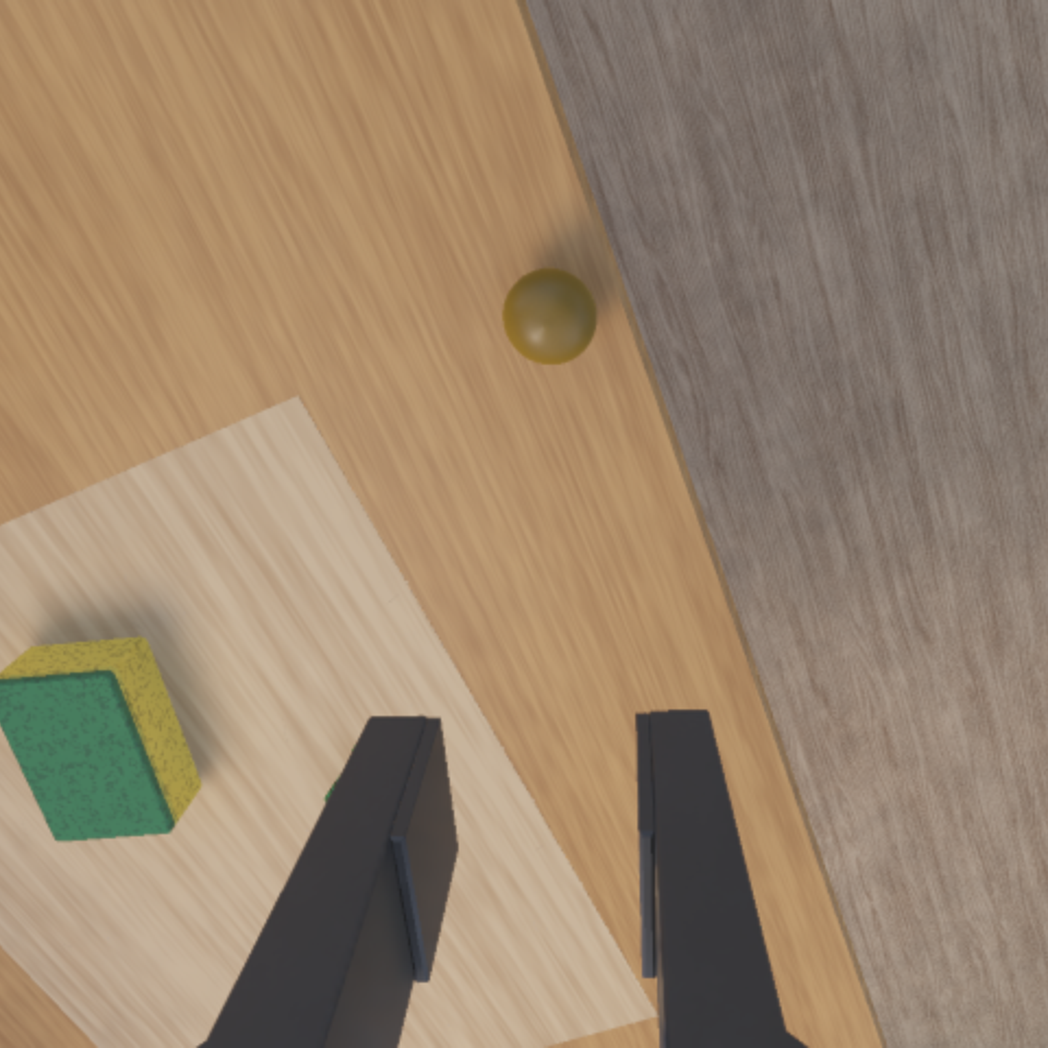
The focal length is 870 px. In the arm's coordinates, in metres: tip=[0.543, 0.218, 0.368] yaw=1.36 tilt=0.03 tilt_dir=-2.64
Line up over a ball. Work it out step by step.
Ball: at (549, 315)
Where the gripper would land: (613, 302)
Gap right in the picture ~ -0.025 m
Gap up in the picture ~ 0.002 m
Picture right, in the arm's axes = (cos(yaw), sin(yaw)) = (cos(1.36), sin(1.36)) = (0.209, 0.978)
Picture up, in the arm's axes = (-sin(yaw), cos(yaw)) = (-0.978, 0.209)
Move = gap right * picture right + gap up * picture up = -0.025 * (0.209, 0.978) + 0.002 * (-0.978, 0.209) = (-0.007, -0.024) m
Goal = tip + move = (0.543, 0.218) + (-0.007, -0.024) = (0.536, 0.194) m
Length of the move = sqrt((-0.007)**2 + (-0.024)**2) = 0.025 m
Lined up before moving (within 0.02 m)? 0.025 >= 0.02, so no
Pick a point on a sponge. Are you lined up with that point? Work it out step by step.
Sponge: at (97, 739)
Where the gripper would land: (613, 302)
Gap right in the picture ~ -0.261 m
Gap up in the picture ~ -0.203 m
Picture right, in the arm's axes = (cos(yaw), sin(yaw)) = (cos(1.36), sin(1.36)) = (0.209, 0.978)
Picture up, in the arm's axes = (-sin(yaw), cos(yaw)) = (-0.978, 0.209)
Move = gap right * picture right + gap up * picture up = -0.261 * (0.209, 0.978) + (-0.203) * (-0.978, 0.209) = (0.144, -0.298) m
Goal = tip + move = (0.543, 0.218) + (0.144, -0.298) = (0.687, -0.080) m
Length of the move = sqrt(0.144**2 + (-0.298)**2) = 0.331 m
Lined up (within 0.02 m)? 0.331 >= 0.02, so no
